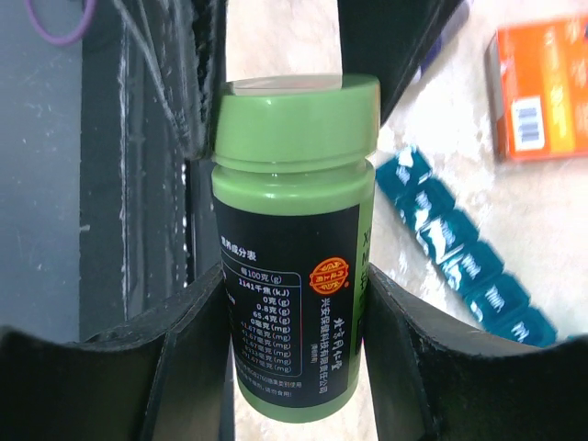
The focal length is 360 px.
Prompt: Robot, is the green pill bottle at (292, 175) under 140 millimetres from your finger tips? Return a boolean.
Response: true

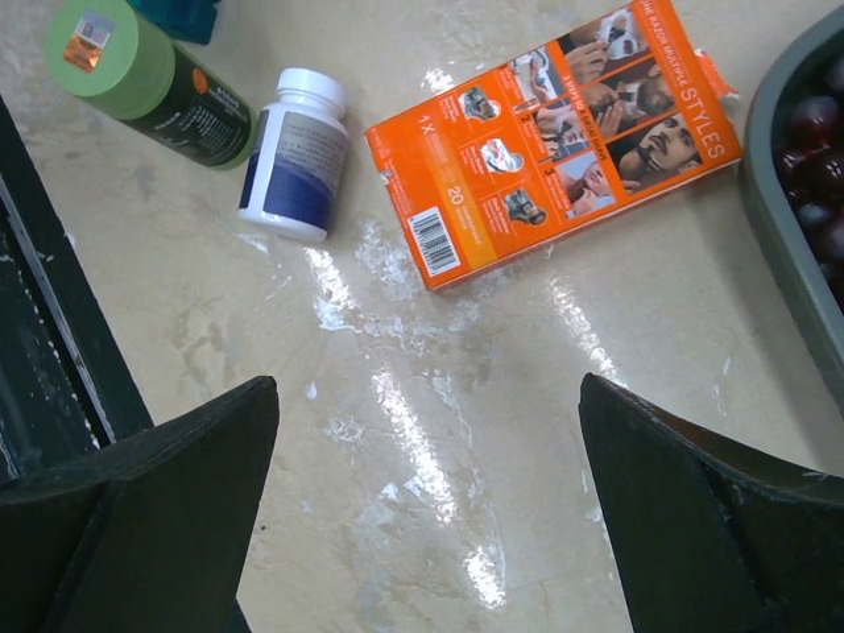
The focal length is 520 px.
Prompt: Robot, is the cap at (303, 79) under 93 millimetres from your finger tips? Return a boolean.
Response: false

